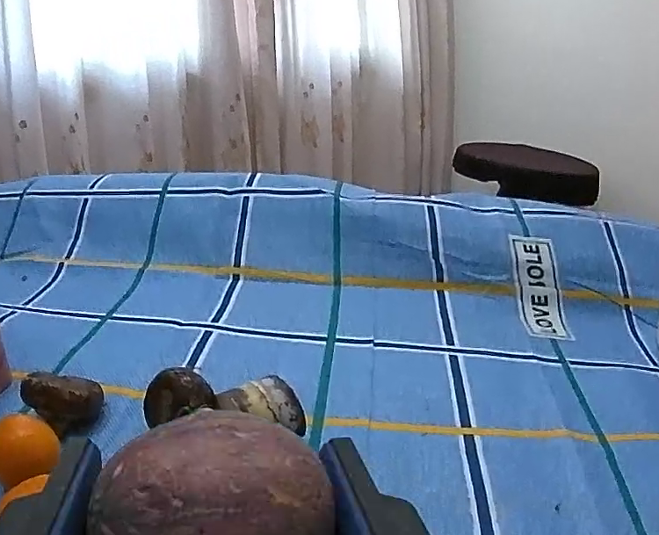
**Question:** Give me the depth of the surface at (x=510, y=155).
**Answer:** roughly 6.7 ft

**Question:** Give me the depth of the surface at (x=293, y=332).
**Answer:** roughly 1.1 ft

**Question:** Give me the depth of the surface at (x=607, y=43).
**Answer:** roughly 6.6 ft

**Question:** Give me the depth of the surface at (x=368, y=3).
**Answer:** roughly 6.4 ft

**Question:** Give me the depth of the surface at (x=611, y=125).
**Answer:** roughly 7.0 ft

